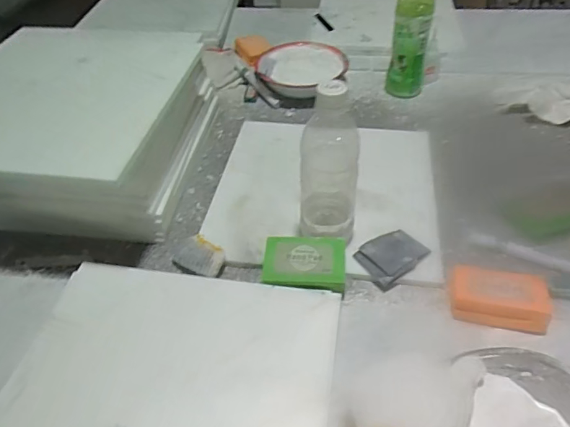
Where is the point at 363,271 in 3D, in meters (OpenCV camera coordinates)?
(0.092, 0.068, 0.537)

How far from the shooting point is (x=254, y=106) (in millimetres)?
822

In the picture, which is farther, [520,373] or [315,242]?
[315,242]

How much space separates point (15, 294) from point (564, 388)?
56.3 centimetres

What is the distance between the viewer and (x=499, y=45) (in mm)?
909

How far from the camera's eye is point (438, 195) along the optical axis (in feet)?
2.081

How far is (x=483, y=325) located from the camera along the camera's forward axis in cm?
47.9

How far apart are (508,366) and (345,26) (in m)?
0.772

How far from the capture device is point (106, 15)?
95.0cm

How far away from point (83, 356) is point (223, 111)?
0.485 metres

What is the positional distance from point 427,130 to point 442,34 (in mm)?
289

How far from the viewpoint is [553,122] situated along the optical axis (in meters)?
0.735

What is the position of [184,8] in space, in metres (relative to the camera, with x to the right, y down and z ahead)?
(-0.214, -0.434, 0.976)

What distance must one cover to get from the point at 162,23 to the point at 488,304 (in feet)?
2.614

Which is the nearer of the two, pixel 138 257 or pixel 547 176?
pixel 138 257

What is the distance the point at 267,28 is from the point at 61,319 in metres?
0.743

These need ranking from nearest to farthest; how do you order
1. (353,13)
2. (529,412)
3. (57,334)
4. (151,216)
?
(529,412) → (57,334) → (151,216) → (353,13)

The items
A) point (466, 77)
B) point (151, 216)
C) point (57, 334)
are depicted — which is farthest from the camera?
point (466, 77)

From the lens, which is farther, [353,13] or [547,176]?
[353,13]

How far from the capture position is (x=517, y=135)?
2.363 feet

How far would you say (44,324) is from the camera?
19.01 inches

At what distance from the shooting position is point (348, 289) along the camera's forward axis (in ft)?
1.738

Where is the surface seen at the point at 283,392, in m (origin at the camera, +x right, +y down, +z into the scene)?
(-0.001, 0.167, 0.429)
